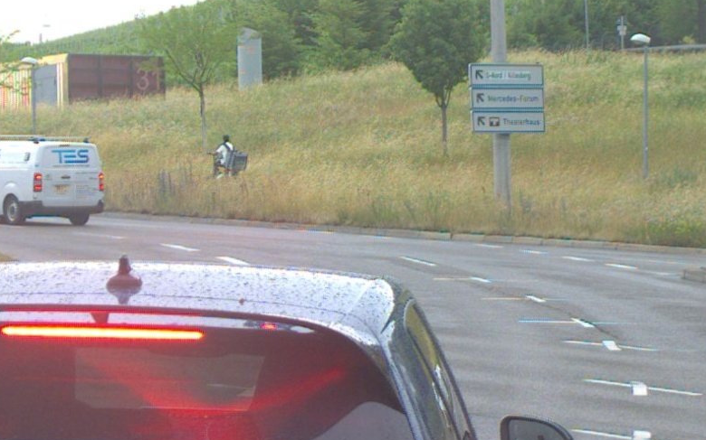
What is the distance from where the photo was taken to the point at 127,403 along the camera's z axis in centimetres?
578

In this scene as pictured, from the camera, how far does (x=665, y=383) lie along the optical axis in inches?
1059

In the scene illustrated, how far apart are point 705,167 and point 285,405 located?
70.5 metres

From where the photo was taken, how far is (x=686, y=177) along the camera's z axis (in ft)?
249

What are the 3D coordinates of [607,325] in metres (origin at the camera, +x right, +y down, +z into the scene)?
(2.88, 1.19, 35.20)

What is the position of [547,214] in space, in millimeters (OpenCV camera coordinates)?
(4068, -111, 65363)

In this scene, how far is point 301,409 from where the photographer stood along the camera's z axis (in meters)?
5.92

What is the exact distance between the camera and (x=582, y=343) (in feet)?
106

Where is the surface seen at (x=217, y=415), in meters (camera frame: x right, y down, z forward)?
(-0.25, 0.36, 5.76)

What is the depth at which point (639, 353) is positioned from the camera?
30.5 meters

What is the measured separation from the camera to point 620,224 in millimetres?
63645

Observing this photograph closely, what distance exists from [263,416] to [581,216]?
59012 millimetres

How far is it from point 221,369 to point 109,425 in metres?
0.24

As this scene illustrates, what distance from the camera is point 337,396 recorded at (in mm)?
5845

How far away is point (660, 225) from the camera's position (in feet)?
204
